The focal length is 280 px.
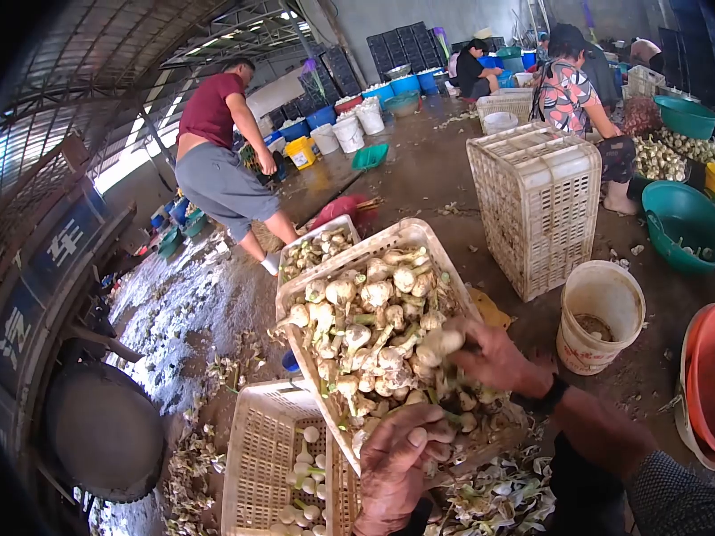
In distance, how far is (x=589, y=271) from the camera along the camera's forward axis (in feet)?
1.982

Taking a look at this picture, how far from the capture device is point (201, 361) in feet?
4.938

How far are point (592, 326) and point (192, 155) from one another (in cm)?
187.3

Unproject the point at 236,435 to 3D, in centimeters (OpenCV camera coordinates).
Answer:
(-37.7, 49.1, 65.2)

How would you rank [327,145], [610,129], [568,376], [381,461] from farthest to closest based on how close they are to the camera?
[327,145]
[610,129]
[568,376]
[381,461]

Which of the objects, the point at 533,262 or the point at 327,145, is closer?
the point at 533,262

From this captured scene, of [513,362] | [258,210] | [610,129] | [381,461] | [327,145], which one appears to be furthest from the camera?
[327,145]

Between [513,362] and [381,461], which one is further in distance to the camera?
[513,362]

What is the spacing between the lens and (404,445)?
0.217 m

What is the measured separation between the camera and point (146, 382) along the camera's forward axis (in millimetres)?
1715

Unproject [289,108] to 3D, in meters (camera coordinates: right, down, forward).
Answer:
(-2.106, -4.684, 6.952)

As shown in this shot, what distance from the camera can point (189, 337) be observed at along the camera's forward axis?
5.910 feet

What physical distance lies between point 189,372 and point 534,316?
1952 mm

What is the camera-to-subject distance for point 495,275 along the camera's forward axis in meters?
1.014

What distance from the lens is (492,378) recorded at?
0.981 feet

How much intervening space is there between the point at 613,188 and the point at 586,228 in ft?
1.843

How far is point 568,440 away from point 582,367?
0.473 meters

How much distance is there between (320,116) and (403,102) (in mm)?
2797

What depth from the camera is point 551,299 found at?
0.800 meters

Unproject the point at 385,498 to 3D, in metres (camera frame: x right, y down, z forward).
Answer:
(0.019, 0.217, 0.190)

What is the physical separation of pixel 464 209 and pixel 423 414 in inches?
54.59

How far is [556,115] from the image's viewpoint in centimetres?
78.2

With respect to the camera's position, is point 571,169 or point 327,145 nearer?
point 571,169
